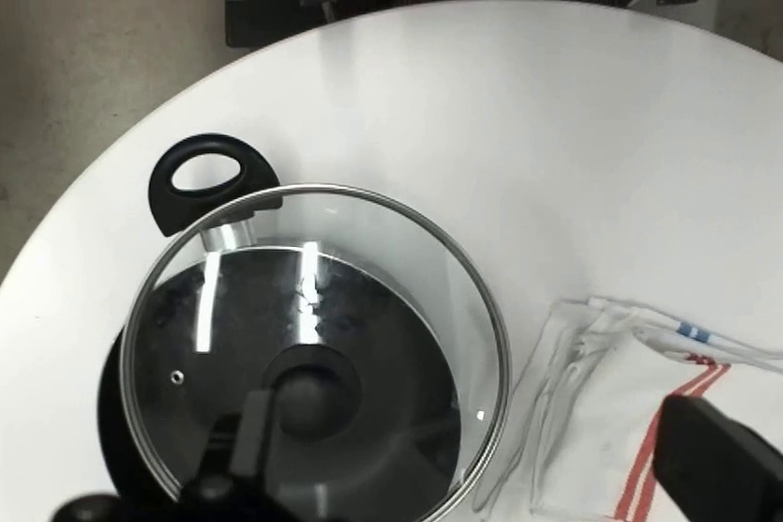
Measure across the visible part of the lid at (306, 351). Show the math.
True size ≈ 24.6 cm
Edges: (132, 310), (506, 399)
Size in pixels = √((506 - 132)² + (399 - 310)²) = 384 px
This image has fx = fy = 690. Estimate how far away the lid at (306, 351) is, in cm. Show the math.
Depth = focal length · true size / size in pixels = 690 · 24.6 / 384 = 44.2 cm
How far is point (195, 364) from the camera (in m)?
0.442
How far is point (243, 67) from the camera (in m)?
0.504
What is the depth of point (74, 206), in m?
0.544
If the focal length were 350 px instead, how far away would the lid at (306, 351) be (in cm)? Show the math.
Depth = focal length · true size / size in pixels = 350 · 24.6 / 384 = 22.4 cm
